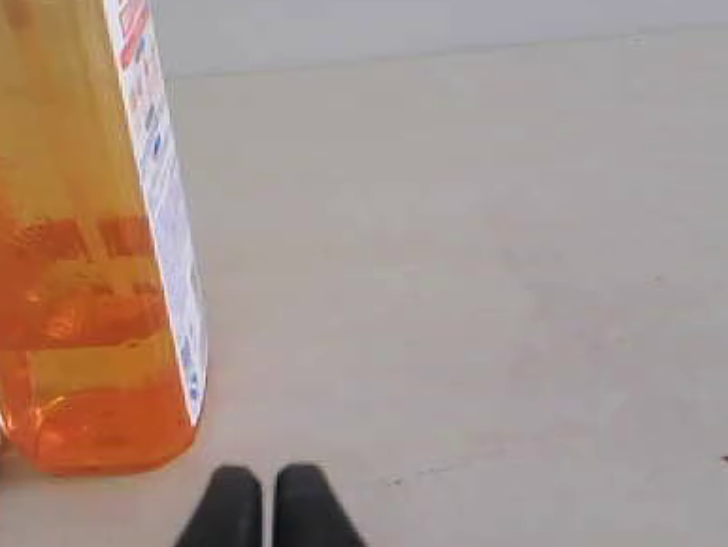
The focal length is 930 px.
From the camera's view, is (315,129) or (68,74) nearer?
(68,74)

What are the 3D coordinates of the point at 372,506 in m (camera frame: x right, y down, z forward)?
(0.003, 0.085, 0.339)

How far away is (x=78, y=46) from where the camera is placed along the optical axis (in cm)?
25.5

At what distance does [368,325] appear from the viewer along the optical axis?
42.6 centimetres

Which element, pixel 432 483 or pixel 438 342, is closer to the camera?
pixel 432 483

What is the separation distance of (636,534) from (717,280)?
0.529 ft

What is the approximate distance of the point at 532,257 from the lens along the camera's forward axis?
1.526ft

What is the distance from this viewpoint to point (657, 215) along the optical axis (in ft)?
1.618

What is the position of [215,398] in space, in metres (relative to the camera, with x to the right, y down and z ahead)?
(-0.062, 0.053, 0.388)

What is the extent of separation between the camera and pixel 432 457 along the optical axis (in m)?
0.359

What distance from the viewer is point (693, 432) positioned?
0.368 meters

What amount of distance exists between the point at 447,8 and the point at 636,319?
1.040ft

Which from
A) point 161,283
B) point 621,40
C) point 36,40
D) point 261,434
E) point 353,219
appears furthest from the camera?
point 621,40

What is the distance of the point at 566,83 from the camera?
62.7 cm

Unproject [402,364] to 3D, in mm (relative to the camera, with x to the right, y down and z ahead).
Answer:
(16, 39, 402)

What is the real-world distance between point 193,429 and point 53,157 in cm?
13.4

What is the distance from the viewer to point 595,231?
1.587 ft

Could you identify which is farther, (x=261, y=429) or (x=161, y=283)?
(x=261, y=429)

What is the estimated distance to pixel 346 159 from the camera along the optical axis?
0.555m

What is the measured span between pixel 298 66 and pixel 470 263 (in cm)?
26.9

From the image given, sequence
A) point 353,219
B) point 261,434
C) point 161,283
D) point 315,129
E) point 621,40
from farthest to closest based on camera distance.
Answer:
point 621,40
point 315,129
point 353,219
point 261,434
point 161,283

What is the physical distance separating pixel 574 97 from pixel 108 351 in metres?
0.392

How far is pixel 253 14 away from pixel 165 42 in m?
0.065
